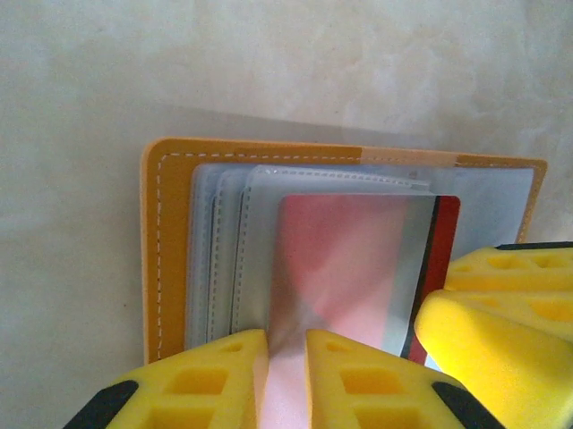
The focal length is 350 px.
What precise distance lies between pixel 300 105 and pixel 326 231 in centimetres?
3.4

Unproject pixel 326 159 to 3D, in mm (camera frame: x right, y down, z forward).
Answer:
(12, -16, 95)

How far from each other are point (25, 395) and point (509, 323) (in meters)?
0.109

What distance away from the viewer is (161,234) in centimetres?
7.5

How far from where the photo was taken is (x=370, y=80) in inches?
4.05

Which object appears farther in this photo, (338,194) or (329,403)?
(338,194)

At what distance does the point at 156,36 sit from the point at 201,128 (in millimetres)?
21

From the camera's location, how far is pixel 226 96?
0.083 m

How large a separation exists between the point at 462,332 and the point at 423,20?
0.093m

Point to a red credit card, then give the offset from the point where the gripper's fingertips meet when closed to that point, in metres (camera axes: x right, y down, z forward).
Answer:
(447, 234), offset (0.047, -0.029, 0.007)

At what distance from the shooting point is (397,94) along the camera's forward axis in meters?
0.109

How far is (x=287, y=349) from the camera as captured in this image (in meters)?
0.098

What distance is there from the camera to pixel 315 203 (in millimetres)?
89

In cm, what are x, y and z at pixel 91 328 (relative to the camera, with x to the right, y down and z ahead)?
(-4.3, 2.5, 8.0)

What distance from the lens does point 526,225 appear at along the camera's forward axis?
0.535ft

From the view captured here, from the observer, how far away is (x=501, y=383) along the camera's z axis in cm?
8.1

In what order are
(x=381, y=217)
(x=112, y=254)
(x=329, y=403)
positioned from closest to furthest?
(x=329, y=403) < (x=112, y=254) < (x=381, y=217)

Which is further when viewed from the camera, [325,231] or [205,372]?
[325,231]
